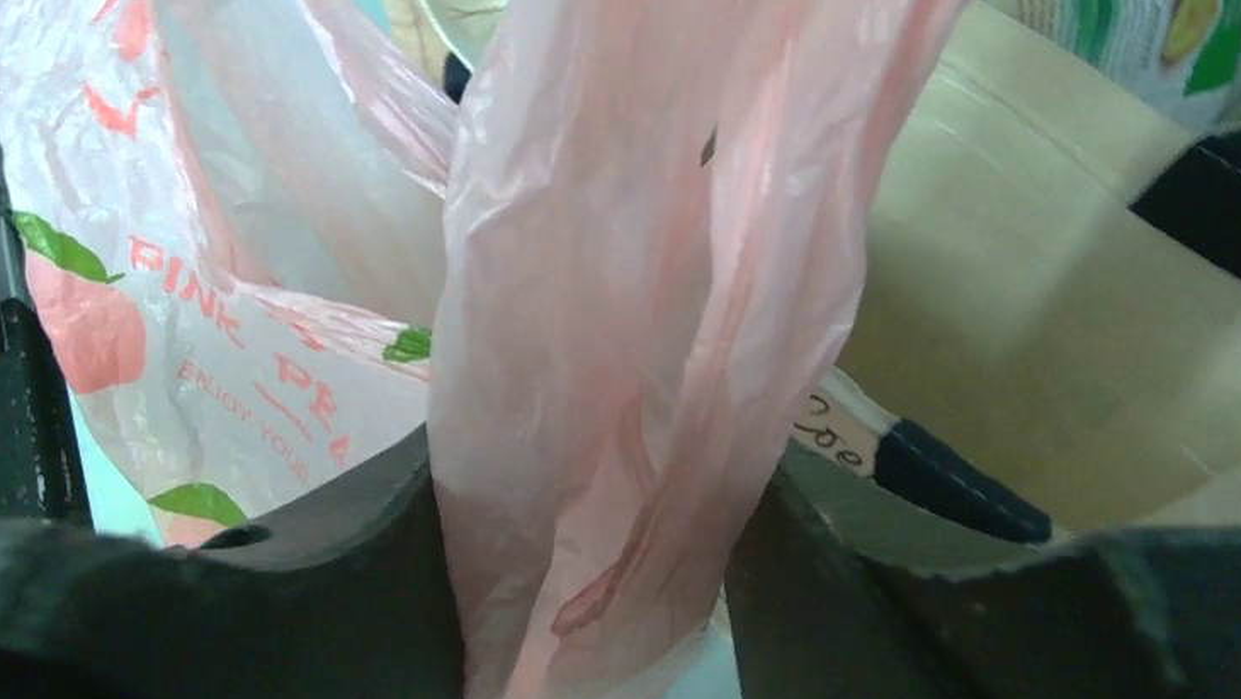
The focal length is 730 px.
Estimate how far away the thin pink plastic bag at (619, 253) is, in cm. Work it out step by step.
Real size ≈ 5.1 cm
Endpoints: (450, 179), (838, 350)
Apparent size = √((838 − 450)² + (350 − 179)²) = 424 px
Depth = focal length × real size / apparent size = 730 × 5.1 / 424 = 8.8 cm
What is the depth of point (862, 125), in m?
0.078
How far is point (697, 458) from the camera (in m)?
0.096
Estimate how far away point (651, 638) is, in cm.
11.2
